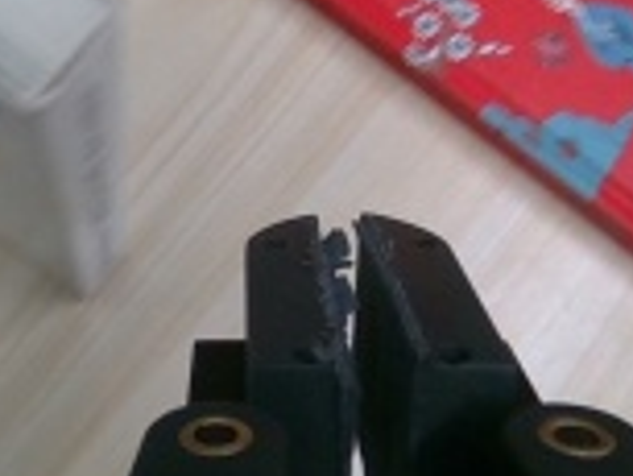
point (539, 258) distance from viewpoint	242 millimeters
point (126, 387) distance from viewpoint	211 millimeters
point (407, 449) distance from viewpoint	81 millimeters
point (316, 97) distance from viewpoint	239 millimeters
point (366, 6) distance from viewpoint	237 millimeters
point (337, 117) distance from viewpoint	239 millimeters
